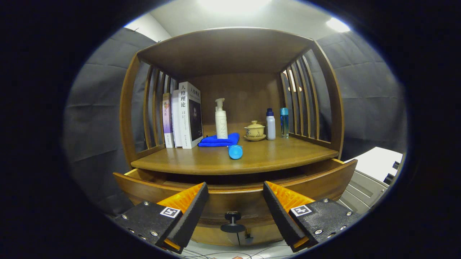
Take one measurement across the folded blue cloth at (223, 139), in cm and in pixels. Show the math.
Actual size ≈ 14.8 cm
Edge pixels: (198, 143), (239, 138)
Size in the image = sqrt((239 - 198)^2 + (143 - 138)^2) = 41 px
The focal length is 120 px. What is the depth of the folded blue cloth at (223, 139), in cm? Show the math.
Distance = focal length * actual size / size in the image = 120 * 14.8 / 41 = 43.3 cm
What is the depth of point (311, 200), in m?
0.07
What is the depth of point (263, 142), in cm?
41.1
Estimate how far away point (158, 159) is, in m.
0.27
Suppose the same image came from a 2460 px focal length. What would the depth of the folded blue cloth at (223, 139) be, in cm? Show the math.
Distance = focal length * actual size / size in the image = 2460 * 14.8 / 41 = 888.0 cm
